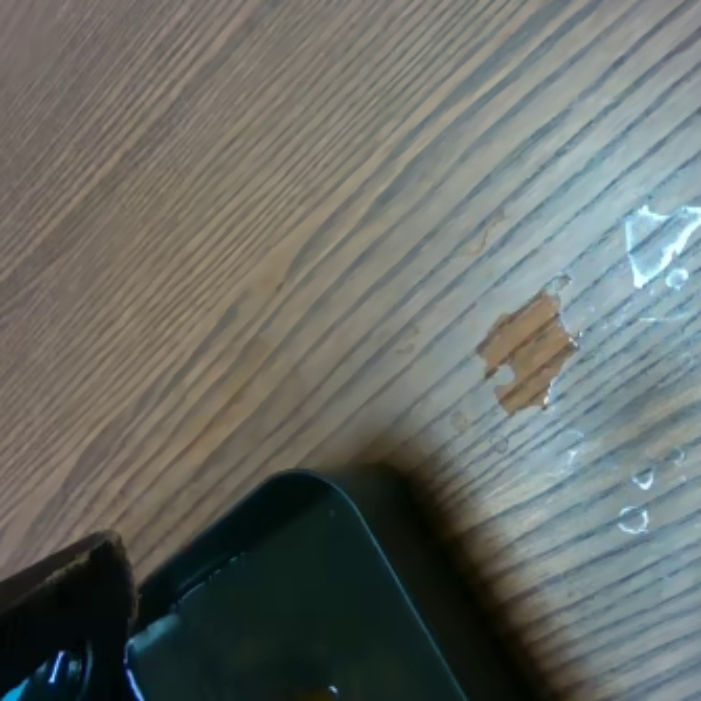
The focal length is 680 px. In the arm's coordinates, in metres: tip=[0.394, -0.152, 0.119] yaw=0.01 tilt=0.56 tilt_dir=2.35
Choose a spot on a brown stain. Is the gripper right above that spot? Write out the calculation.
Brown stain: pixel (528, 350)
Where the gripper would land: (617, 421)
Offset right in the picture ≈ -0.029 m
Offset up in the picture ≈ 0.021 m
Picture right, in the arm's axes = (cos(yaw), sin(yaw)) = (cos(0.01), sin(0.01)) = (1.000, 0.010)
Picture up, in the arm's axes = (-sin(yaw), cos(yaw)) = (-0.010, 1.000)
Move = offset right × picture right + offset up × picture up = -0.029 × (1.000, 0.010) + 0.021 × (-0.010, 1.000) = (-0.029, 0.021) m
New position = tip + move = (0.394, -0.152) + (-0.029, 0.021) = (0.365, -0.131) m
Length of the move = √((-0.029)² + 0.021²) = 0.036 m
Lined up (within 0.02 m)? 0.036 ≥ 0.02, so no
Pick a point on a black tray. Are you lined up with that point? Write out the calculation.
Black tray: pixel (314, 597)
Where the gripper would land: (617, 421)
Offset right in the picture ≈ -0.111 m
Offset up in the picture ≈ -0.076 m
Picture right, in the arm's axes = (cos(yaw), sin(yaw)) = (cos(0.01), sin(0.01)) = (1.000, 0.010)
Picture up, in the arm's axes = (-sin(yaw), cos(yaw)) = (-0.010, 1.000)
Move = offset right × picture right + offset up × picture up = -0.111 × (1.000, 0.010) + (-0.076) × (-0.010, 1.000) = (-0.110, -0.077) m
New position = tip + move = (0.394, -0.152) + (-0.110, -0.077) = (0.284, -0.229) m
Length of the move = √((-0.110)² + (-0.077)²) = 0.134 m
Lined up (within 0.02 m)? 0.134 ≥ 0.02, so no
